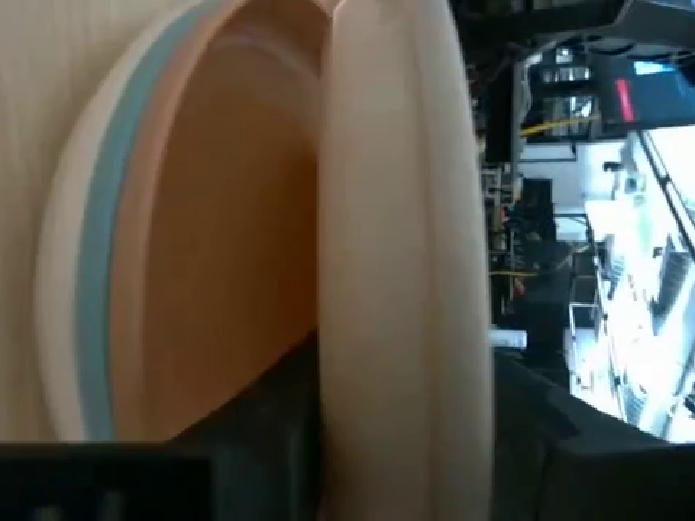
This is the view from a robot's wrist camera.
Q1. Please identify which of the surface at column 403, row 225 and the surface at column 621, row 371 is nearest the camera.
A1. the surface at column 403, row 225

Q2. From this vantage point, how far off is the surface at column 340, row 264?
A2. 7.0 cm

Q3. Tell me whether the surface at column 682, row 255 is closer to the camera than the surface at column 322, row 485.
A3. no

